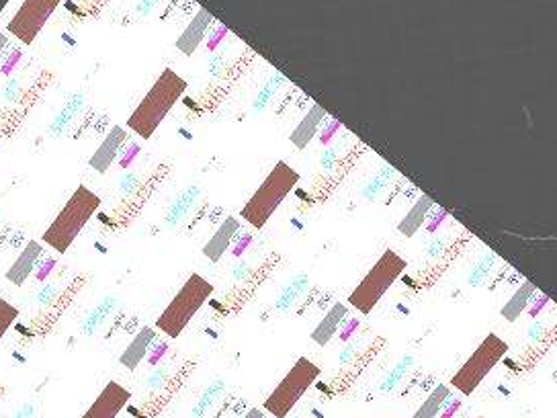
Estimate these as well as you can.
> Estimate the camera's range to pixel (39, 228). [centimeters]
approximately 19.9 centimeters
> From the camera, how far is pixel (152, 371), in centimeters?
approximately 19.7 centimeters
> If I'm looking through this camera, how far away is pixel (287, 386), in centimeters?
approximately 20.2 centimeters
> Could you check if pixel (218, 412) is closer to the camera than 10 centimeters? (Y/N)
N
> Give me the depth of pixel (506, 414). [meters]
approximately 0.210 meters
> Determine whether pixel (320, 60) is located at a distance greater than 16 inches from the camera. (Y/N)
N
